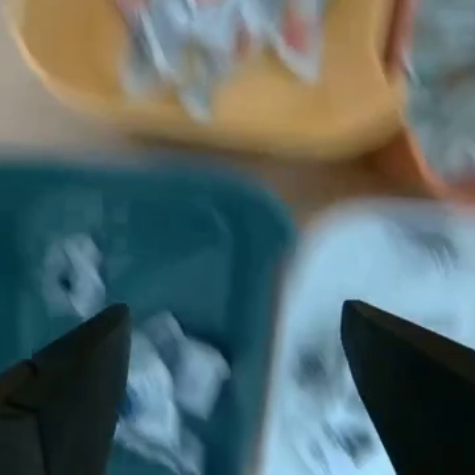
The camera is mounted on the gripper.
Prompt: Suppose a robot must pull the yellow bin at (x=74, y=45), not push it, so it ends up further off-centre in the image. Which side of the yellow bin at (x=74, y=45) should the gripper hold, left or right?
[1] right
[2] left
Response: [2]

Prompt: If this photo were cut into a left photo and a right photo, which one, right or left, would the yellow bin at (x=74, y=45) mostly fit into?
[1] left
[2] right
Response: [1]

